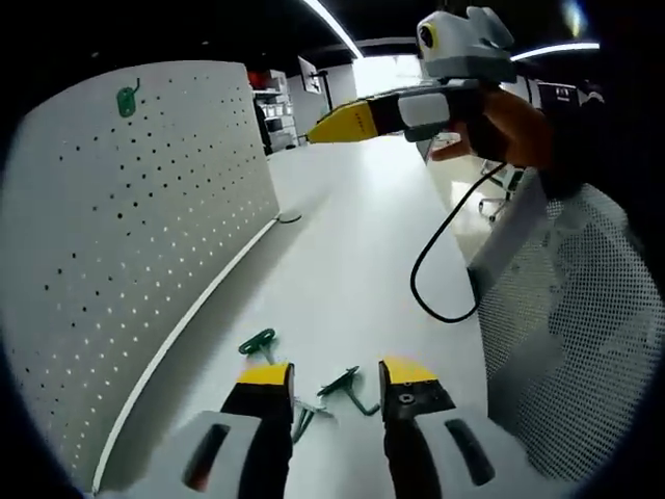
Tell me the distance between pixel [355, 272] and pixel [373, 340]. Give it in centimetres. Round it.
11 cm

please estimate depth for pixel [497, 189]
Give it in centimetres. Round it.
242 cm

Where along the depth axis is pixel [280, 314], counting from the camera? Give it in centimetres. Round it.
25 cm

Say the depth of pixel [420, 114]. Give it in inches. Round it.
4 in

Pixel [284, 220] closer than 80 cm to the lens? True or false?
true

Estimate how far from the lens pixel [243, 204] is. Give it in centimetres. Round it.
37 cm

